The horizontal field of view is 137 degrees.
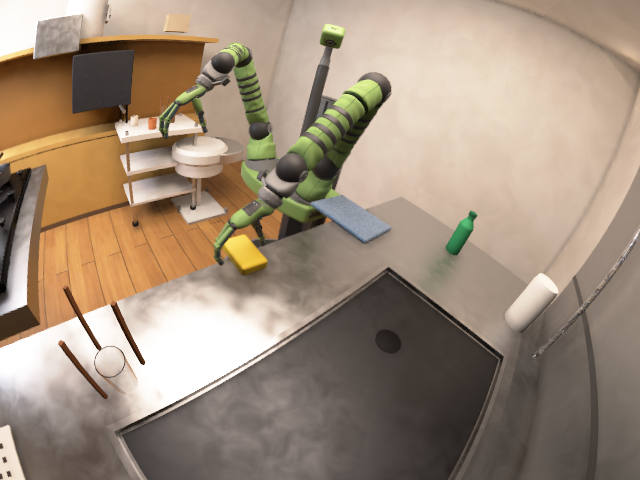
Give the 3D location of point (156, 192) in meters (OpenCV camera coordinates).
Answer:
(-1.429, -0.415, 2.005)

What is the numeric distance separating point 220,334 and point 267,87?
135.00 inches

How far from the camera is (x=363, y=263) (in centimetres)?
83.4

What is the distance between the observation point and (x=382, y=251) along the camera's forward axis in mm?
917

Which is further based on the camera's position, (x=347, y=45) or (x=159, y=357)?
(x=347, y=45)

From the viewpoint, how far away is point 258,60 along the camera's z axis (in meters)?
2.728

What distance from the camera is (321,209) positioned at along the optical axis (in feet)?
3.321

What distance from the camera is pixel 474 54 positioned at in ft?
4.951

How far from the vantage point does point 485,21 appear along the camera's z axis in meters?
1.316

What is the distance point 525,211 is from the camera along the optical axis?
5.409 feet

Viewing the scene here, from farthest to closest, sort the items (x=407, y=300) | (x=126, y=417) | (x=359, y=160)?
(x=359, y=160)
(x=407, y=300)
(x=126, y=417)

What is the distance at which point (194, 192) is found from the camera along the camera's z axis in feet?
7.279

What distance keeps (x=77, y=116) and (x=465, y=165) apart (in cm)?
340.7

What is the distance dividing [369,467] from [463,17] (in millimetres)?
2705

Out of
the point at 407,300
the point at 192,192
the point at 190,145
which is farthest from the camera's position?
the point at 192,192

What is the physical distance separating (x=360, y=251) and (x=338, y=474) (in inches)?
26.31

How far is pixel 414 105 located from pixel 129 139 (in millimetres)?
2303

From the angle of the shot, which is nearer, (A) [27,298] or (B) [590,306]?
(A) [27,298]

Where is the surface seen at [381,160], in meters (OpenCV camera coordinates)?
(0.590, -0.762, 2.436)

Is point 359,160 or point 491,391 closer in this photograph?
point 491,391

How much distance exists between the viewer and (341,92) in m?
2.481

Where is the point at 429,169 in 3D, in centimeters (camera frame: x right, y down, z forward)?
(95.4, -61.4, 213.6)

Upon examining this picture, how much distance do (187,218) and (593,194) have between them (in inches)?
131.97
